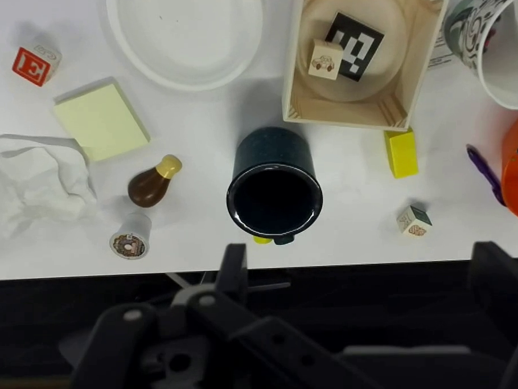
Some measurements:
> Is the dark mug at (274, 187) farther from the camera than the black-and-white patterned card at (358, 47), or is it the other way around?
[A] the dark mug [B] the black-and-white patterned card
A
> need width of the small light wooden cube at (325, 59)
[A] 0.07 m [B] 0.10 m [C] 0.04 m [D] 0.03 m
D
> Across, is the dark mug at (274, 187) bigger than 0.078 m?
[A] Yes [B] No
A
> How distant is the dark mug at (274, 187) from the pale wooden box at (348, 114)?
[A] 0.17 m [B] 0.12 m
B
